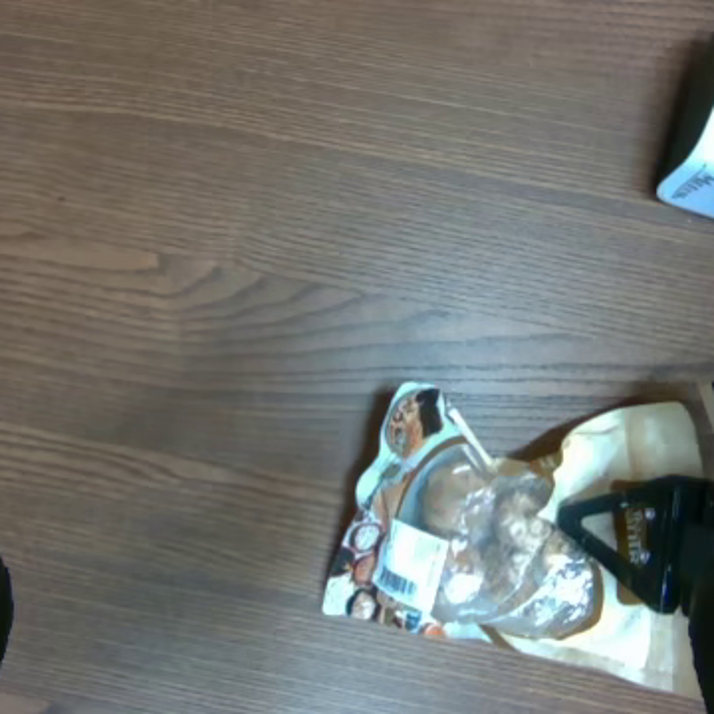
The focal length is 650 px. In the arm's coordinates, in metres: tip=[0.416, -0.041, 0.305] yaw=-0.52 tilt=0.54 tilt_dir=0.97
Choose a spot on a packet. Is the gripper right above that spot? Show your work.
Packet: pixel (455, 568)
Spot straight below the gripper: (315, 453)
Offset right in the image ≈ 0.082 m
Offset up in the image ≈ -0.064 m
Image right, in the arm's axes = (cos(yaw), sin(yaw)) = (cos(-0.52), sin(-0.52)) = (0.868, -0.497)
Image up, in the arm's axes = (-sin(yaw), cos(yaw)) = (0.497, 0.868)
Move = offset right * image right + offset up * image up = 0.082 * (0.868, -0.497) + (-0.064) * (0.497, 0.868) = (0.039, -0.096) m
Target = tip + move = (0.416, -0.041) + (0.039, -0.096) = (0.455, -0.137) m
Length of the move = sqrt(0.039^2 + (-0.096)^2) = 0.104 m
Lined up (within 0.02 m)? 0.104 >= 0.02, so no
